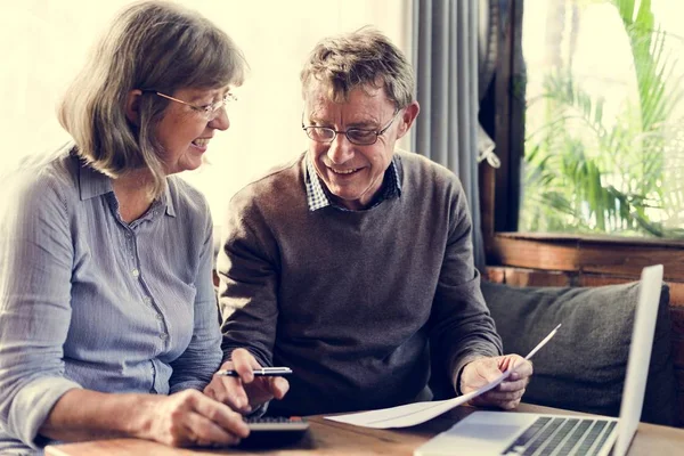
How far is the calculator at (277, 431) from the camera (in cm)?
119.7
